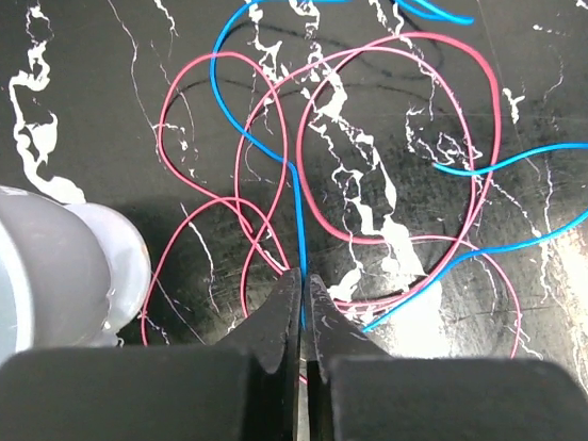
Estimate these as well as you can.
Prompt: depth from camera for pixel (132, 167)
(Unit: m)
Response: 0.201

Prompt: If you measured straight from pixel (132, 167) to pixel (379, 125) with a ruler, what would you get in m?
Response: 0.118

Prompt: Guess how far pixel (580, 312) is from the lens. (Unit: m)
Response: 0.182

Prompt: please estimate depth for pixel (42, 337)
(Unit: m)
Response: 0.113

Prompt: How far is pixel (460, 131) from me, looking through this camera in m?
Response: 0.187

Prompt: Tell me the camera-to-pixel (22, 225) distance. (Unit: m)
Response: 0.117

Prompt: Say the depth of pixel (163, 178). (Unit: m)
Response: 0.200

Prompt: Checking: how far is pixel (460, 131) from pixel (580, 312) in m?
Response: 0.099

